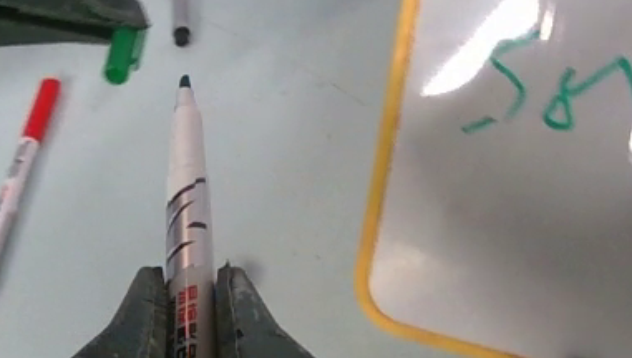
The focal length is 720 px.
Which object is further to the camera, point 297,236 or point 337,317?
point 297,236

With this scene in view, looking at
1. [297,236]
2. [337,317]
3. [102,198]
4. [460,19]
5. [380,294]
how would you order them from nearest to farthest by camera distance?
1. [460,19]
2. [380,294]
3. [337,317]
4. [297,236]
5. [102,198]

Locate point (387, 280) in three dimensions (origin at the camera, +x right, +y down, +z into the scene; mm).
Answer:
(26, 38, 272)

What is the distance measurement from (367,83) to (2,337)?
0.219 metres

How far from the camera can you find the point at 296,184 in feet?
1.128

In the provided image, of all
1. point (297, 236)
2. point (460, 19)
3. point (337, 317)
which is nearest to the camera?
point (460, 19)

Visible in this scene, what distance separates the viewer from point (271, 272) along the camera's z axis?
318 mm

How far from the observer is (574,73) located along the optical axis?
24.0 cm

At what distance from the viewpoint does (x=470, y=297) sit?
26.4 centimetres

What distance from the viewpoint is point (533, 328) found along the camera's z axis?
0.260 m

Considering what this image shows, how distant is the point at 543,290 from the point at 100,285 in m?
0.188

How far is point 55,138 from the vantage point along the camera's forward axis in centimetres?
37.3

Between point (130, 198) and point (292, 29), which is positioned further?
point (292, 29)

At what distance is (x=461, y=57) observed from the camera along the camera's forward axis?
0.249m

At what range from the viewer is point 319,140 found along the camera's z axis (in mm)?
358

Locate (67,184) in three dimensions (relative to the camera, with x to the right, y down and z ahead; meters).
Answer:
(-0.129, 0.003, 0.355)

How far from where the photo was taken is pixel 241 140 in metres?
0.362

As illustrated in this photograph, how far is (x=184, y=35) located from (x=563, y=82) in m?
0.224

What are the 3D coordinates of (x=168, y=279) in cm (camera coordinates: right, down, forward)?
(-2.8, 1.9, 13.0)

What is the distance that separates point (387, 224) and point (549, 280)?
57 millimetres

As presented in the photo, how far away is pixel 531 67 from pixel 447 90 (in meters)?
0.027

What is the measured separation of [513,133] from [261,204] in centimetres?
13.1

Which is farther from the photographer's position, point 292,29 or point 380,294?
point 292,29
